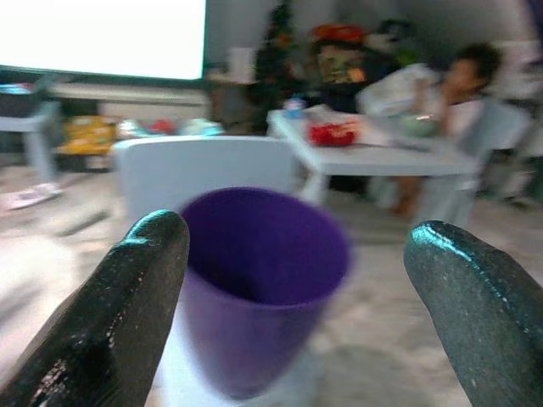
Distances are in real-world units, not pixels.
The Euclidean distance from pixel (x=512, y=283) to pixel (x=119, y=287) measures 7.6 cm.
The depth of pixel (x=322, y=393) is 88.7 cm.
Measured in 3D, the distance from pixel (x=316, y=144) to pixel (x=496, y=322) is 109.0 cm.
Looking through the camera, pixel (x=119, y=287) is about 6.3 cm away.
